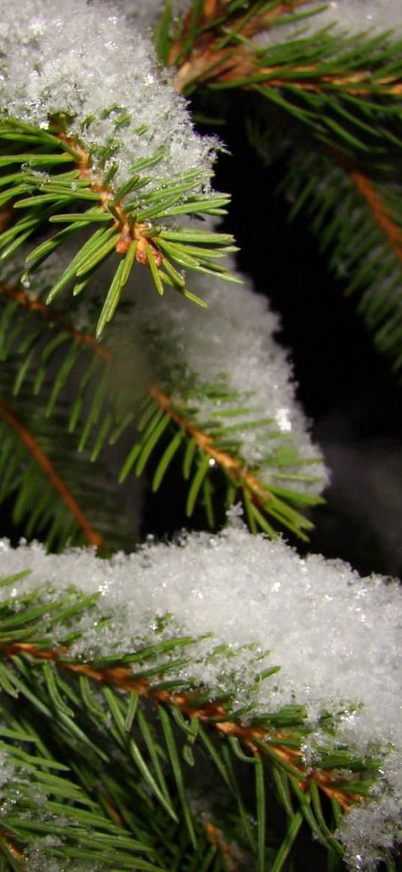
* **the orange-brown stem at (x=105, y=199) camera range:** 0.222m
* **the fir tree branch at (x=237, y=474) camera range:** 0.273m
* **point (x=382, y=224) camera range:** 0.301m
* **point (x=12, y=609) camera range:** 0.237m
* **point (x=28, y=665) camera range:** 0.239m
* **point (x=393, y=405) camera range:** 0.330m
